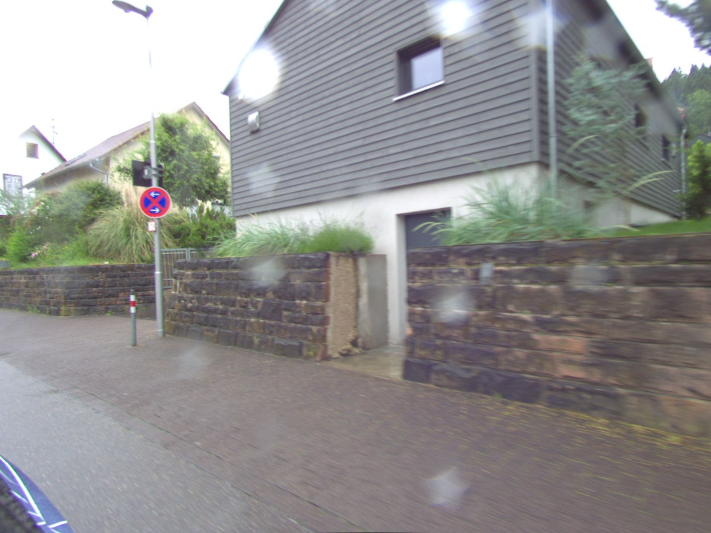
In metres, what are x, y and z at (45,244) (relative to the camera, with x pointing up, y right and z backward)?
(0.88, -12.44, -18.40)

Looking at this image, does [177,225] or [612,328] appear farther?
[177,225]

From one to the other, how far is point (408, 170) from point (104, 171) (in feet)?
69.4

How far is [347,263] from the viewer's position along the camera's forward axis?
6.21 metres

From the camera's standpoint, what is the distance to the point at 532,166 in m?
4.82

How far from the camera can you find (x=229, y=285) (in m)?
7.55

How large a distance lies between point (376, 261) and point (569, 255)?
3.35 meters

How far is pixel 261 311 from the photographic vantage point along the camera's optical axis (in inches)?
269

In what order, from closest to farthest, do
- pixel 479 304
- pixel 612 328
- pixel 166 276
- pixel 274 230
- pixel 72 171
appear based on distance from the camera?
1. pixel 612 328
2. pixel 479 304
3. pixel 274 230
4. pixel 166 276
5. pixel 72 171

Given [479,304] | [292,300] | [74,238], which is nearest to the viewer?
[479,304]

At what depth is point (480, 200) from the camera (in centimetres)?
580

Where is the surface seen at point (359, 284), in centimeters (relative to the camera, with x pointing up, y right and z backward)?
(-25, 6, -637)

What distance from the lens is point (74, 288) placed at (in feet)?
44.3

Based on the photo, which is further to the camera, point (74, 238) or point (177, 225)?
point (74, 238)

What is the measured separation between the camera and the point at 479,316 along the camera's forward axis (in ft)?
14.2

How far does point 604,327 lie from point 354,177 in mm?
4694

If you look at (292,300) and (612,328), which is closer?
(612,328)

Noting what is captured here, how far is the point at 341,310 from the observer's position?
610 cm

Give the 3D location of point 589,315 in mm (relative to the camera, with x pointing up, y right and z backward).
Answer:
(-401, 1963, -3639)

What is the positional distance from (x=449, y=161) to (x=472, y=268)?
212cm

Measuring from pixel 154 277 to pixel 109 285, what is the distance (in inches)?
50.4

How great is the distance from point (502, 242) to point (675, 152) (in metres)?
11.5

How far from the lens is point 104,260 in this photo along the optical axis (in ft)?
48.0
